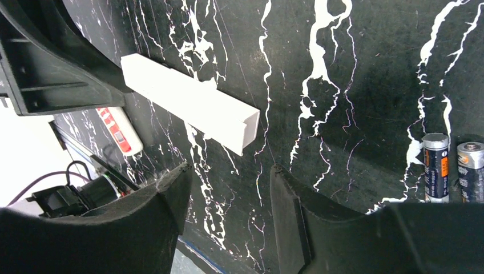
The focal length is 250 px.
Side to side, the width of the white bar at pixel (216, 113) is about 36 mm.
The depth of the white bar at pixel (216, 113) is 189 mm.
